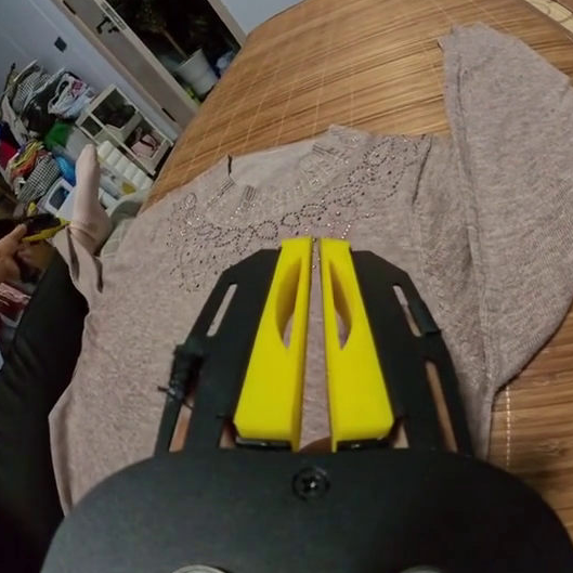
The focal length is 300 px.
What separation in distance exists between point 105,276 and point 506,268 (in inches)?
22.31

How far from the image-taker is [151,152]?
2.155 metres

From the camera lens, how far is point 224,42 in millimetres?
2474

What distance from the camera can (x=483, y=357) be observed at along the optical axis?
0.520 feet

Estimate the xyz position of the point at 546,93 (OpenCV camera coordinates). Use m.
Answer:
(0.257, -0.187, 0.190)

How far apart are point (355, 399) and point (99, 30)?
6.167 feet

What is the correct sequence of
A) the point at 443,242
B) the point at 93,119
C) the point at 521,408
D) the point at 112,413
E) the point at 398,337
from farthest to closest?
1. the point at 93,119
2. the point at 112,413
3. the point at 443,242
4. the point at 521,408
5. the point at 398,337

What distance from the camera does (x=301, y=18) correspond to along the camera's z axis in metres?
0.718

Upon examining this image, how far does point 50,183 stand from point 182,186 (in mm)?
2164

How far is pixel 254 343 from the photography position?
0.081 m

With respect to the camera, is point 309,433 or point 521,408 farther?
point 309,433

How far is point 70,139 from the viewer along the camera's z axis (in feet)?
5.891

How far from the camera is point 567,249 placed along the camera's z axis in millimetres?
138

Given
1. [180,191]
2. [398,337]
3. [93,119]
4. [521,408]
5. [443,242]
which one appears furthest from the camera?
[93,119]

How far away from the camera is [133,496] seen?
1.83 inches

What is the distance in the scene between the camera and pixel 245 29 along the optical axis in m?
1.376

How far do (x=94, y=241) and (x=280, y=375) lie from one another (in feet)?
2.502

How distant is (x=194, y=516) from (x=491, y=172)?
272 mm

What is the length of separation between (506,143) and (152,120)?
2.608 m

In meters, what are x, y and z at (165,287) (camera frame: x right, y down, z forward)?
(-0.158, 0.003, 0.379)

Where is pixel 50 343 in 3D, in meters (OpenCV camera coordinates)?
(-0.439, 0.115, 0.466)

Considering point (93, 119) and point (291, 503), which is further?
point (93, 119)

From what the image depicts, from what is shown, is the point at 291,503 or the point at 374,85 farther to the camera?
the point at 374,85
